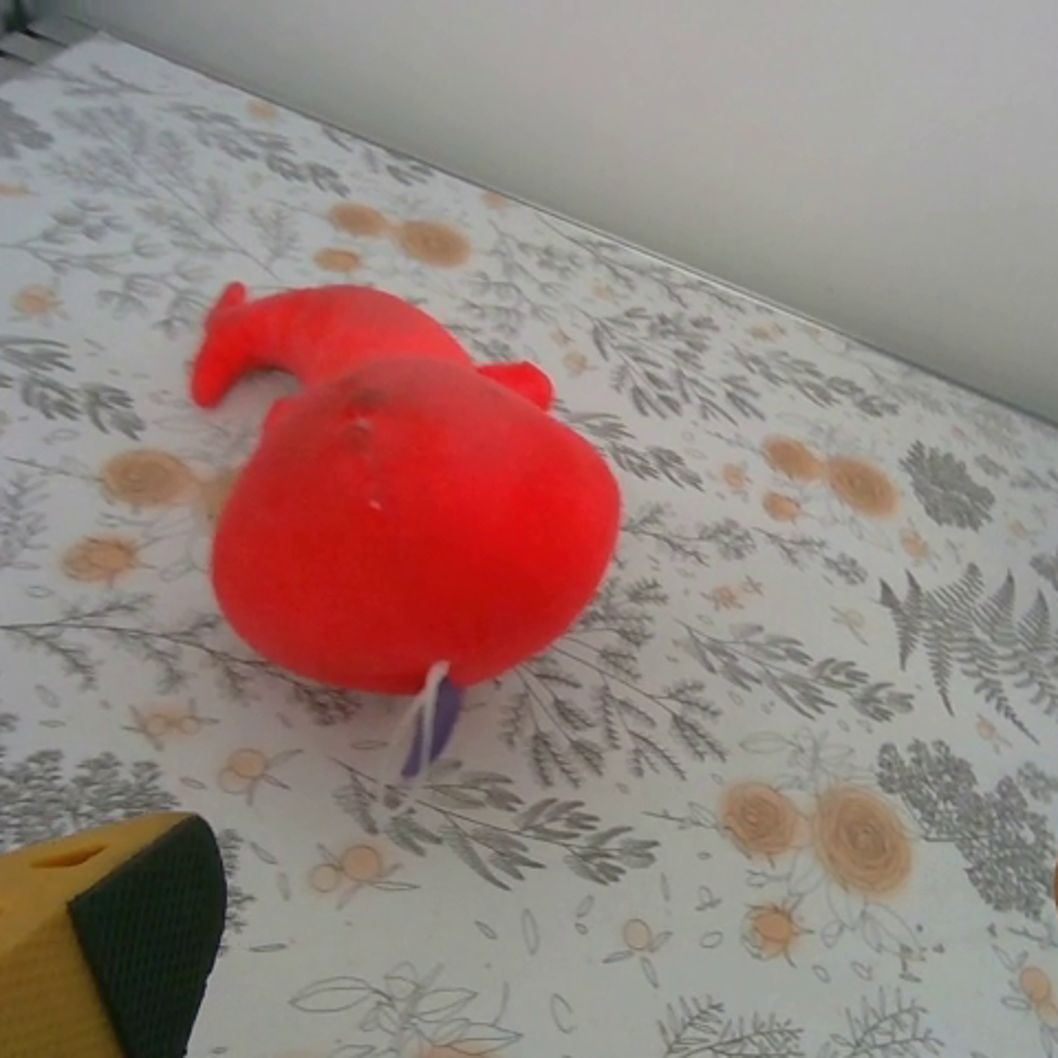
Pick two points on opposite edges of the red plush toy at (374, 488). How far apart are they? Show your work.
True size: about 11.4 cm
Endpoints: (250, 647), (473, 362)
Apparent size = sqrt((473 - 250)^2 + (647 - 362)^2) = 362 px
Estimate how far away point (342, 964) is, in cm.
24.7
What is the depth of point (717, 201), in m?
0.56
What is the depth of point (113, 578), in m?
0.29
